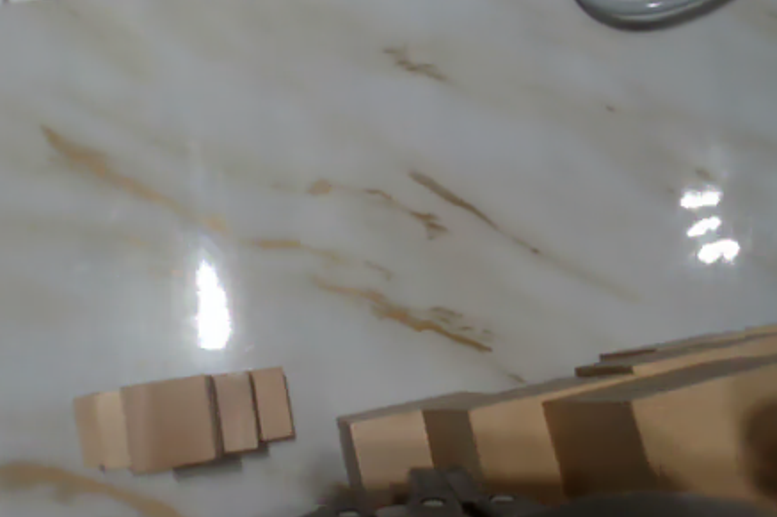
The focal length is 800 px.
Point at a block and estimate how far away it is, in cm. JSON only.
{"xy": [237, 405], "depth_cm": 30.8}
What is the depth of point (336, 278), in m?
0.374
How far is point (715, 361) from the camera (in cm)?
25.6
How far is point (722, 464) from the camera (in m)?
0.200
